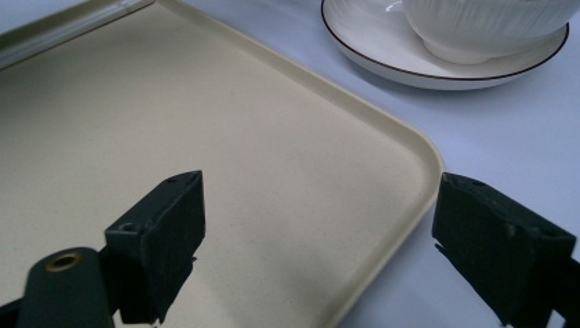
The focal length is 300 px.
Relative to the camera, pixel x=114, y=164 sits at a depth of 20 centimeters.
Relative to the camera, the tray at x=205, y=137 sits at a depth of 21 centimeters.
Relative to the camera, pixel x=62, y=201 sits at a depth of 18 centimeters.
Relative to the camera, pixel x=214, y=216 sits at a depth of 17 centimeters.
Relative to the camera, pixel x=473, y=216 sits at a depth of 8 centimeters.
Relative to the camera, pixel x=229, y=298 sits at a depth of 14 centimeters.
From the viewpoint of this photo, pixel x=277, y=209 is 17 centimeters away.
